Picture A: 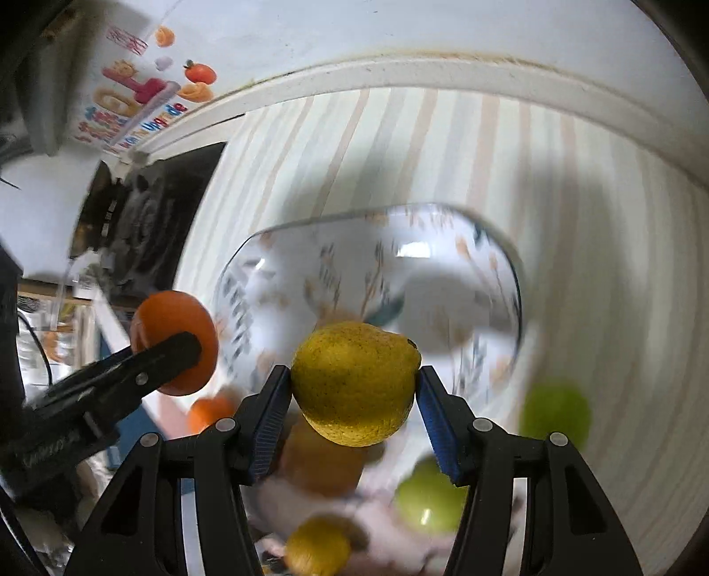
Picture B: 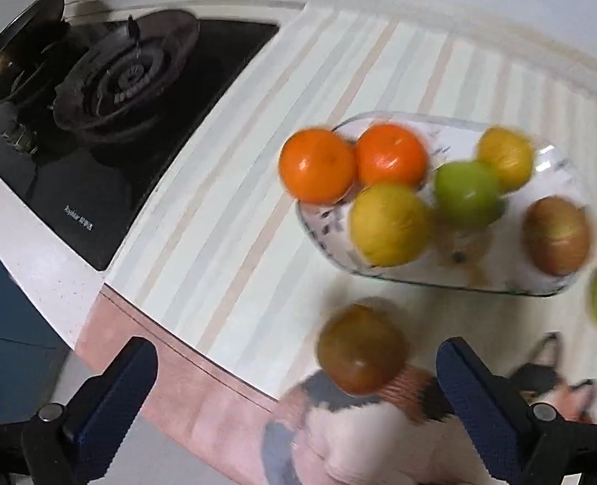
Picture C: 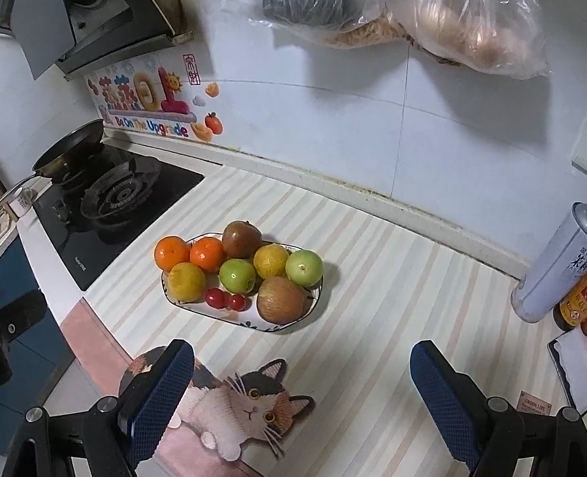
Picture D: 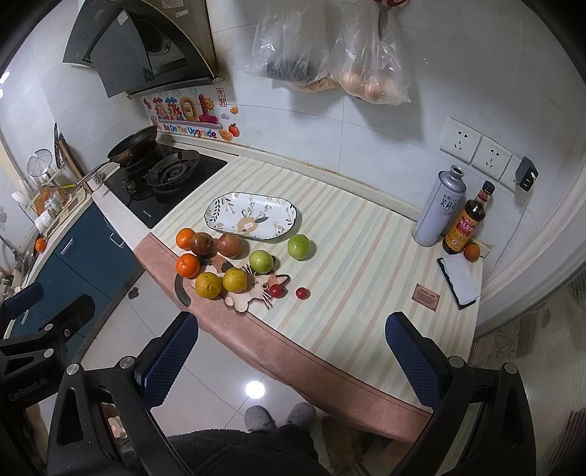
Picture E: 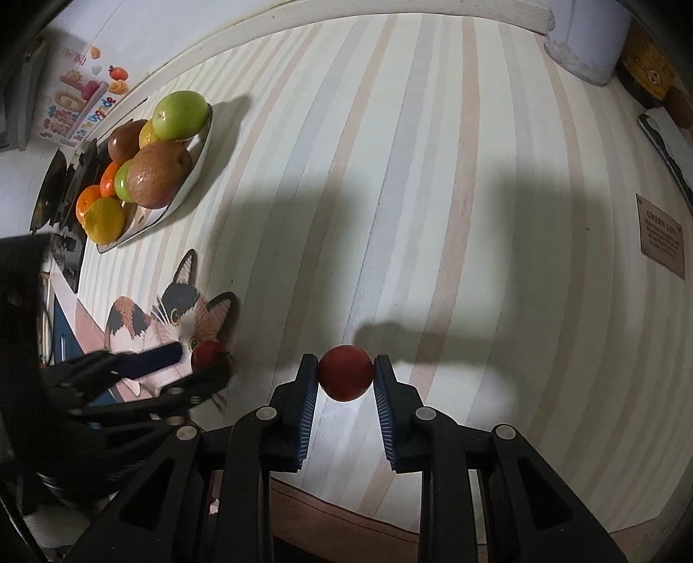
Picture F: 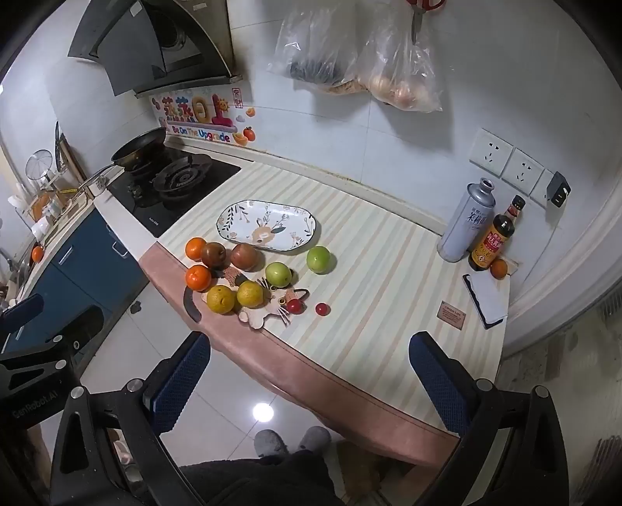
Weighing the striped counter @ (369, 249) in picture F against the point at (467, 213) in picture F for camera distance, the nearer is the point at (467, 213) in picture F.
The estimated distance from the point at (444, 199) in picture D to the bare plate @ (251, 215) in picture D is 531 millimeters.
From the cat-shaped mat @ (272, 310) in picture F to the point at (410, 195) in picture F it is 483 millimeters.
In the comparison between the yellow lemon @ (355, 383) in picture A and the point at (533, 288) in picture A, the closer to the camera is the yellow lemon @ (355, 383) in picture A.
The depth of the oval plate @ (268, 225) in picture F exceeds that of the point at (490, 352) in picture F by 227 millimeters.
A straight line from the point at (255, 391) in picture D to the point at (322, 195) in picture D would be 1039 millimeters long.
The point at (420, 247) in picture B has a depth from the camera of 249 millimeters.
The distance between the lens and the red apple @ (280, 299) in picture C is 383 millimeters.
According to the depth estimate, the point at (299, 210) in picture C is 593 millimeters from the camera.
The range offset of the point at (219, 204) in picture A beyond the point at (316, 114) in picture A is 56 millimeters.
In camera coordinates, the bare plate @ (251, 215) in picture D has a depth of 666 millimeters.
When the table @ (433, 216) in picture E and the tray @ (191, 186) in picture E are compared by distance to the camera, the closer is the table.
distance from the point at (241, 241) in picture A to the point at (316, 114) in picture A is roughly 179 millimeters
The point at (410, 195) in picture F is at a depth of 620 millimeters.
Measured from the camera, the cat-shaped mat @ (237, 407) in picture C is 347 millimeters away.
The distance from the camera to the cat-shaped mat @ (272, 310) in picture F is 522 millimeters.
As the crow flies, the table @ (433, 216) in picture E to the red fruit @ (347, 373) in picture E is 101 millimeters.
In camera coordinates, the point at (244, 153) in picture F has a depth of 863 millimeters.
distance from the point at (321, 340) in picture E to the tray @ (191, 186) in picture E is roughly 175 millimeters
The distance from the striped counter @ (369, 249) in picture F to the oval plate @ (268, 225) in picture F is 282 millimeters.
